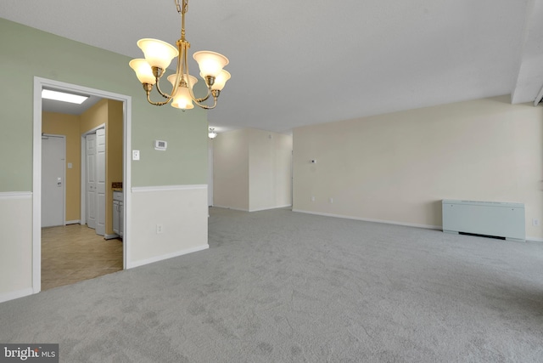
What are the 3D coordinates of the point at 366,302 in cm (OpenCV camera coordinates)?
(85, 108, 217)

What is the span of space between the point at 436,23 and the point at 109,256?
15.9ft

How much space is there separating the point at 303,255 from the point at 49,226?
5.83 meters

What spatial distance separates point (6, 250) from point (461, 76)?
5857 mm

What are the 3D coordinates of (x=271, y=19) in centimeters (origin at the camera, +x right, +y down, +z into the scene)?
(0, -150, 226)

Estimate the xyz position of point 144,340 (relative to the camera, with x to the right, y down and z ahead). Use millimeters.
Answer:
(-866, 1083, 1653)

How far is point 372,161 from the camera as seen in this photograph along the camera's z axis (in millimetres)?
6031

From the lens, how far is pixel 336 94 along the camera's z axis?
438 cm

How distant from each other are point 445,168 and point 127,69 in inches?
230

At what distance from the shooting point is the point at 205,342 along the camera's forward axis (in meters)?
1.64

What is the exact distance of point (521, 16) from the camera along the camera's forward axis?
2201 mm

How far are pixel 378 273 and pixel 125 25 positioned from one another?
3722 mm

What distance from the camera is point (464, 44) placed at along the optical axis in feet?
8.88

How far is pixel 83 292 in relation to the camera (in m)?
2.34

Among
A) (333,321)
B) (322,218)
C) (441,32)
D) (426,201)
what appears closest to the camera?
(333,321)

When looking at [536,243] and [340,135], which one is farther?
[340,135]

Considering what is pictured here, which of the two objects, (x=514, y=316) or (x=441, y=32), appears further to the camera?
(x=441, y=32)

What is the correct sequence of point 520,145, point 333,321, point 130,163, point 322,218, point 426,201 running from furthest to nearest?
1. point 322,218
2. point 426,201
3. point 520,145
4. point 130,163
5. point 333,321

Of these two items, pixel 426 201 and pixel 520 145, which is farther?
pixel 426 201

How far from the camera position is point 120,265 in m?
3.10

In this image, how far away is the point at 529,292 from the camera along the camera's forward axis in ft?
7.66

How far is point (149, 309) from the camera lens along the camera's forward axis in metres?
2.03

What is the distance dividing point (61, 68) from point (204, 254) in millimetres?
2695
